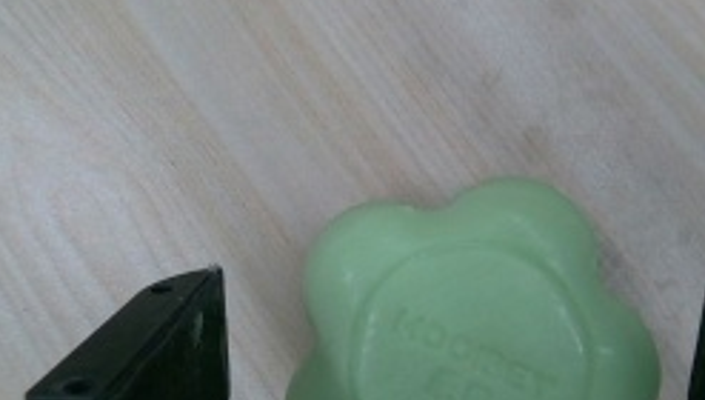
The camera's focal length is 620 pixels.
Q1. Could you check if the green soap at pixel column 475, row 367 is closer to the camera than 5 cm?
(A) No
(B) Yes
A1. (A)

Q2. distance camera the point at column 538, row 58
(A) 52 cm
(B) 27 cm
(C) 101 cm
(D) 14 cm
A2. (D)

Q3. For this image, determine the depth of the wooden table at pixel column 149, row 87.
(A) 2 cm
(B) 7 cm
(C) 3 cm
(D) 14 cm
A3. (D)

